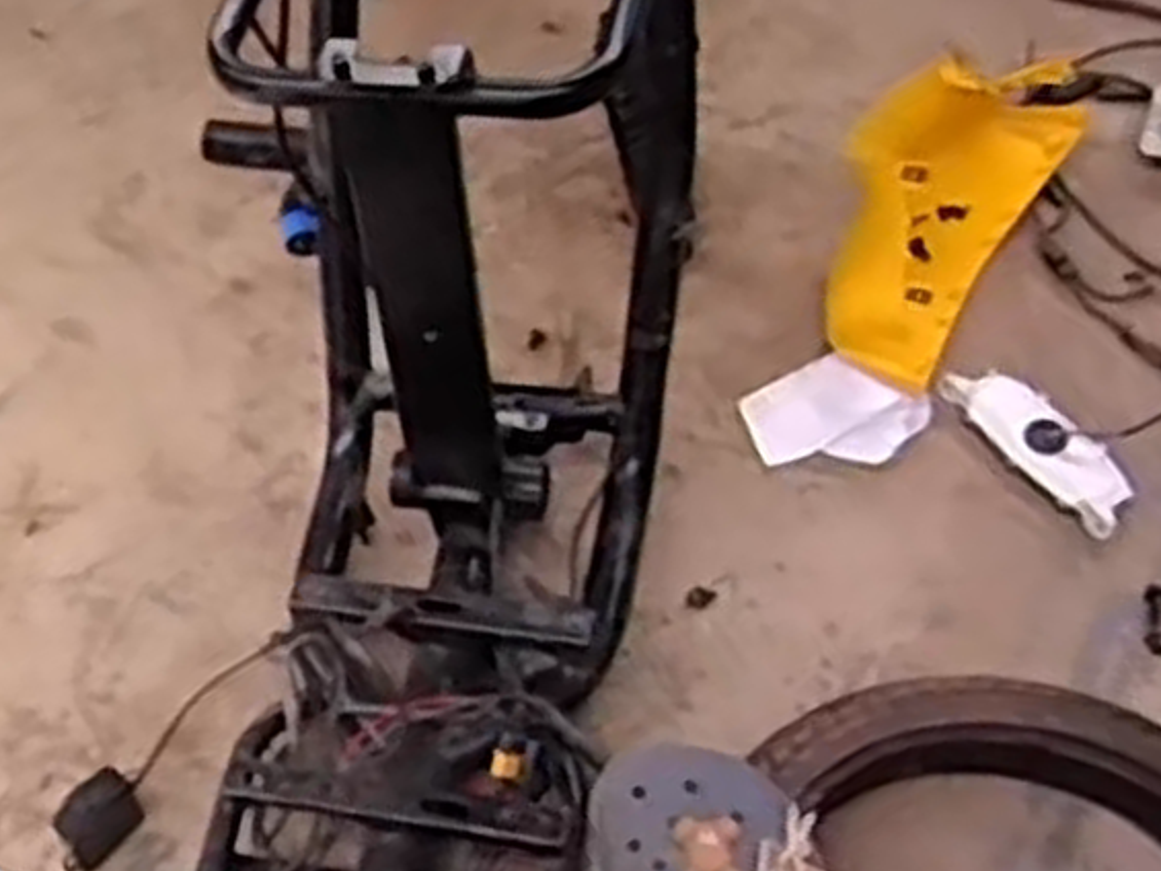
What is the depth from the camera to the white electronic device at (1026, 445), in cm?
108.3
